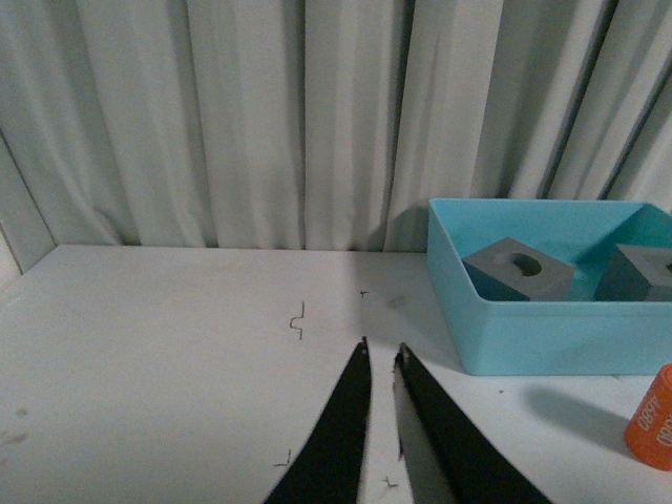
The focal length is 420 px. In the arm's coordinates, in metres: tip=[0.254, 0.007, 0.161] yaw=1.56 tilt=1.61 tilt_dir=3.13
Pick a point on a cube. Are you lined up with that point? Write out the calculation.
Cube: at (507, 270)
Where the gripper would land if lowered straight down: below the picture
Error right in the picture: about 0.187 m
Error up in the picture: about 0.317 m
Picture right, in the arm's axes = (cos(yaw), sin(yaw)) = (cos(1.56), sin(1.56)) = (0.011, 1.000)
Picture up, in the arm's axes = (-sin(yaw), cos(yaw)) = (-1.000, 0.011)
Move = error right * picture right + error up * picture up = 0.187 * (0.011, 1.000) + 0.317 * (-1.000, 0.011) = (-0.315, 0.190) m
Goal = tip + move = (0.254, 0.007) + (-0.315, 0.190) = (-0.061, 0.197) m
Length of the move = sqrt((-0.315)^2 + 0.190^2) = 0.368 m
Lined up (within 0.02 m)? 0.368 >= 0.02, so no
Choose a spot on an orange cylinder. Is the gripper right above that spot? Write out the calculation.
Orange cylinder: at (649, 427)
Where the gripper would land if lowered straight down: below the picture
Error right in the picture: about 0.263 m
Error up in the picture: about 0.161 m
Picture right, in the arm's axes = (cos(yaw), sin(yaw)) = (cos(1.56), sin(1.56)) = (0.011, 1.000)
Picture up, in the arm's axes = (-sin(yaw), cos(yaw)) = (-1.000, 0.011)
Move = error right * picture right + error up * picture up = 0.263 * (0.011, 1.000) + 0.161 * (-1.000, 0.011) = (-0.158, 0.265) m
Goal = tip + move = (0.254, 0.007) + (-0.158, 0.265) = (0.096, 0.272) m
Length of the move = sqrt((-0.158)^2 + 0.265^2) = 0.309 m
Lined up (within 0.02 m)? 0.309 >= 0.02, so no
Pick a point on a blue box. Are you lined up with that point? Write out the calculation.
Blue box: at (580, 335)
Where the gripper would land if lowered straight down: below the picture
Error right in the picture: about 0.234 m
Error up in the picture: about 0.239 m
Picture right, in the arm's axes = (cos(yaw), sin(yaw)) = (cos(1.56), sin(1.56)) = (0.011, 1.000)
Picture up, in the arm's axes = (-sin(yaw), cos(yaw)) = (-1.000, 0.011)
Move = error right * picture right + error up * picture up = 0.234 * (0.011, 1.000) + 0.239 * (-1.000, 0.011) = (-0.236, 0.237) m
Goal = tip + move = (0.254, 0.007) + (-0.236, 0.237) = (0.018, 0.244) m
Length of the move = sqrt((-0.236)^2 + 0.237^2) = 0.334 m
Lined up (within 0.02 m)? 0.334 >= 0.02, so no
